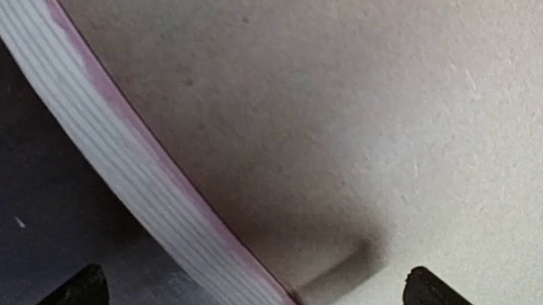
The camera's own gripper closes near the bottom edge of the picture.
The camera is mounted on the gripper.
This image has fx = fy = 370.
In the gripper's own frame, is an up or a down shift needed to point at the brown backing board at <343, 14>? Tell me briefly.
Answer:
Go up.
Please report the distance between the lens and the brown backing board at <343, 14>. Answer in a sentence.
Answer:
The brown backing board at <343, 14> has a depth from the camera of 3.5 inches.
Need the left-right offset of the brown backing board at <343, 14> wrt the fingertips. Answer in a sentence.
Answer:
Laterally, the brown backing board at <343, 14> lies away from the gripper tips by 0.8 inches right.
